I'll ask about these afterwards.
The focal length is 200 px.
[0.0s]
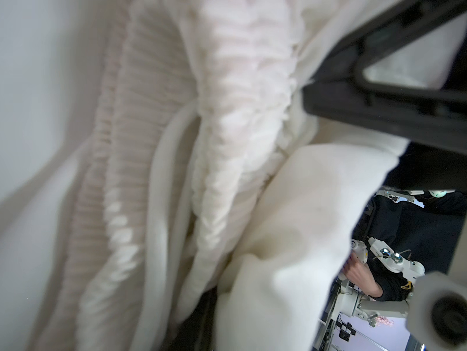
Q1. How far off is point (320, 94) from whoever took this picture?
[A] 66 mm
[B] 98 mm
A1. [A]

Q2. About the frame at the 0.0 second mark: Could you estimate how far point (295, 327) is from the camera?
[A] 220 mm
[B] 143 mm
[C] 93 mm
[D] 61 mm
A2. [D]

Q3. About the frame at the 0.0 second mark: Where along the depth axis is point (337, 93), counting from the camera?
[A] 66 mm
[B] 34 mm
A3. [A]

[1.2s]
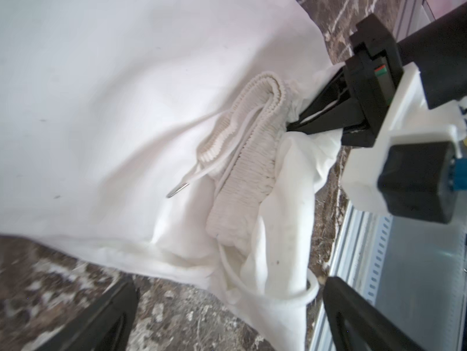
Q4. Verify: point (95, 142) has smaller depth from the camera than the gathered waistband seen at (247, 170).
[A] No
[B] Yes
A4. [B]

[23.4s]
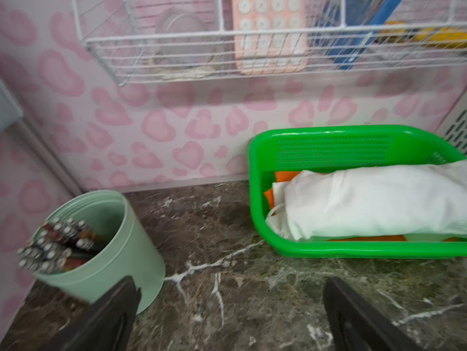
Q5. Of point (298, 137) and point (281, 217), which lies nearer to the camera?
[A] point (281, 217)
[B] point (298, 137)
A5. [A]

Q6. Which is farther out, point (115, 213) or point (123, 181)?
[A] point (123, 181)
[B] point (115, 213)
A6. [A]

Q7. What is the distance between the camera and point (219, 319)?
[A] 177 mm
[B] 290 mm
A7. [B]

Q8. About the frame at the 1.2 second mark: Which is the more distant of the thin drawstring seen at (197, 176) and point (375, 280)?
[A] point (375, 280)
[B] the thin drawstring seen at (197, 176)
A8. [A]

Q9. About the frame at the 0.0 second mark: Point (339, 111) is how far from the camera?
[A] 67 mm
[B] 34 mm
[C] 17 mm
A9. [A]

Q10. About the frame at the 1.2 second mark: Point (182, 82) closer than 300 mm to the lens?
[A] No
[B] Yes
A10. [B]

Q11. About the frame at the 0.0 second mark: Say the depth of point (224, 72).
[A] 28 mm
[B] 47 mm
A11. [B]

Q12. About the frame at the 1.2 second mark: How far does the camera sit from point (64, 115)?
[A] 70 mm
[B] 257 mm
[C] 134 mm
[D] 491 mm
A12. [C]

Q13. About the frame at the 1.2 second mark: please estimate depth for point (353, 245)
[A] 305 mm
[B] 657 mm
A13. [A]

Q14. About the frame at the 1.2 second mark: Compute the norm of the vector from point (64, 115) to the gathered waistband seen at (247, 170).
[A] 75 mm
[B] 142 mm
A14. [B]

